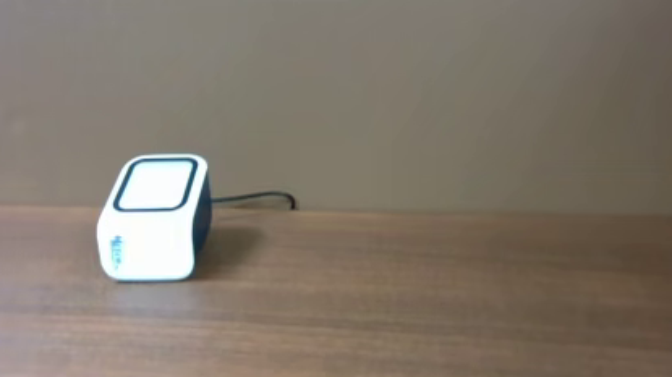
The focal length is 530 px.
**Guess how far the spot at pixel (212, 246) is from the lens. Answer in centimeters.**
55.6 cm.

**Guess how far the spot at pixel (570, 376) is from the lens. Answer in centimeters.**
35.6 cm.

**Guess how far the spot at pixel (33, 225) is from the lens. Answer in centimeters.**
62.4 cm.

**Guess how far the spot at pixel (85, 118) is from the lens. Answer in centimeters.**
63.3 cm.

**Guess how far the spot at pixel (475, 65) is from the lens. Answer in centimeters.**
56.1 cm.

